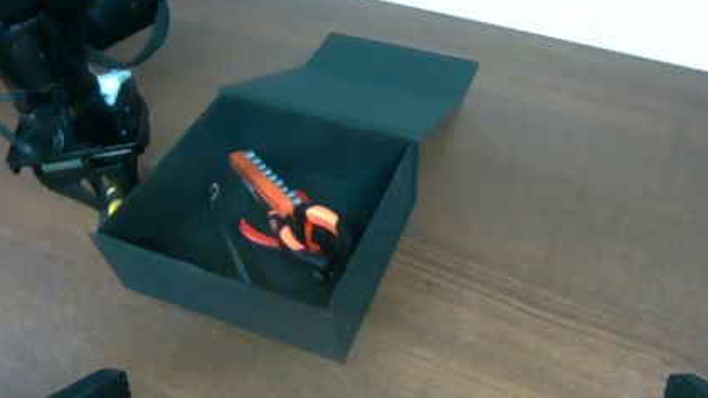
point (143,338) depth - 45.3 cm
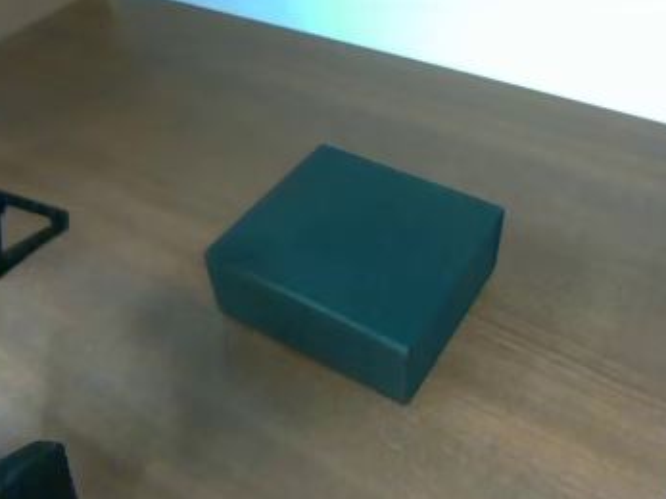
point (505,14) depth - 79.6 cm
